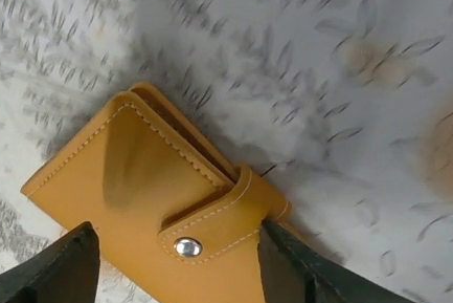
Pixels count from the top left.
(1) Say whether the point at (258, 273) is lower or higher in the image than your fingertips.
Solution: Lower.
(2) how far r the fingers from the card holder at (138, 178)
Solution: 21 mm.
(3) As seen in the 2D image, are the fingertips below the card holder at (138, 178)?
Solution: Yes.
